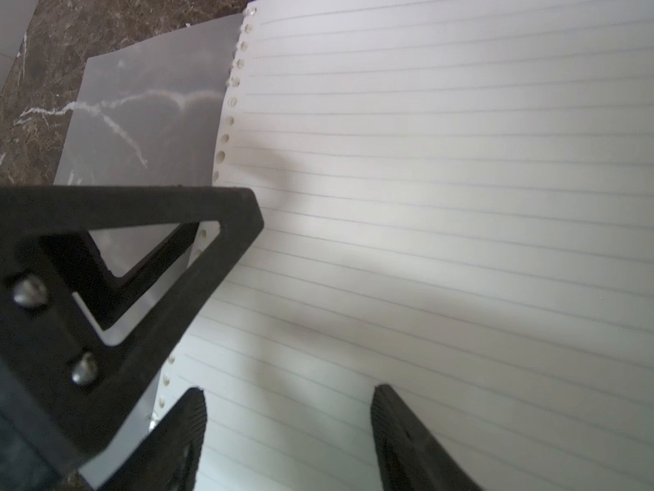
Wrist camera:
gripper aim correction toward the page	6.2 centimeters right and 7.3 centimeters up
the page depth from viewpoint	10.4 centimeters
